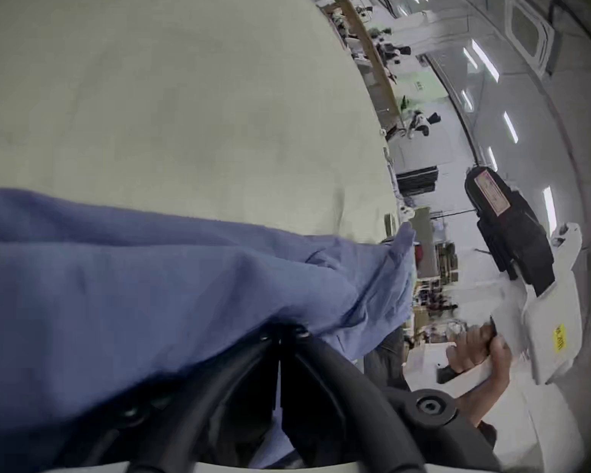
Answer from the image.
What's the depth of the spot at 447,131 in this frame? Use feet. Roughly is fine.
Roughly 13 feet.

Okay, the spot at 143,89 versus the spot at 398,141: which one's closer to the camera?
Looks like the spot at 143,89.

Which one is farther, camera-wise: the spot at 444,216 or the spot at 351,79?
It would be the spot at 444,216.

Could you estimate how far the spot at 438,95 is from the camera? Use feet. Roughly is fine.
About 11 feet from the camera.

